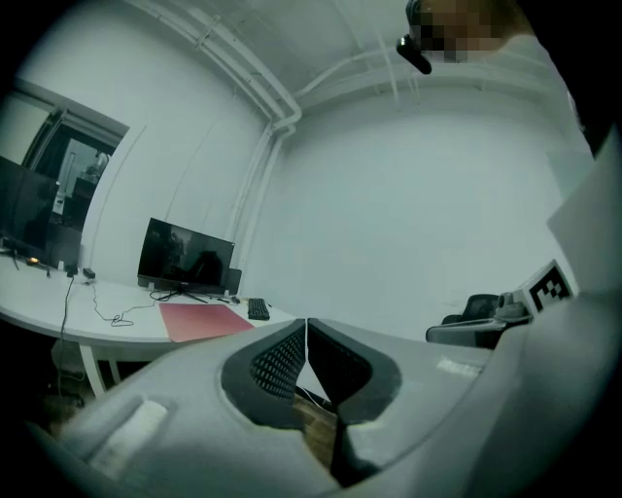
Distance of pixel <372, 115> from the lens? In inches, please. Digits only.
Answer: 52.6
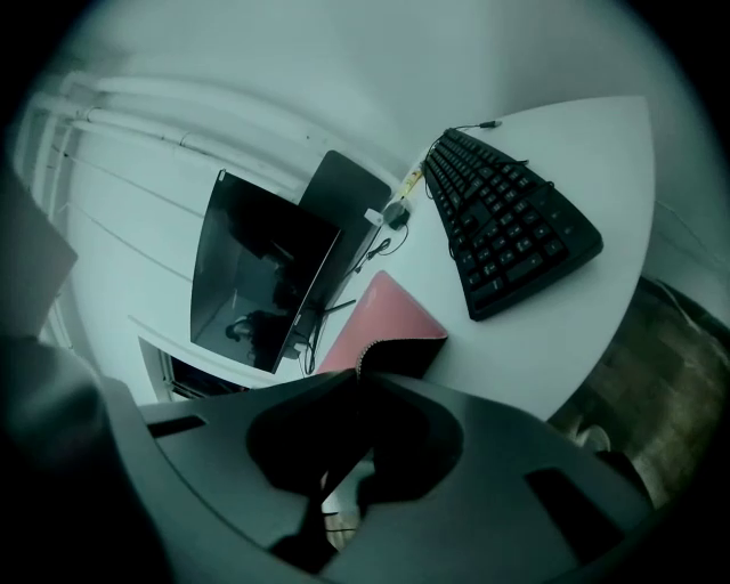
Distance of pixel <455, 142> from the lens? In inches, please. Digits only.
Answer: 10.3
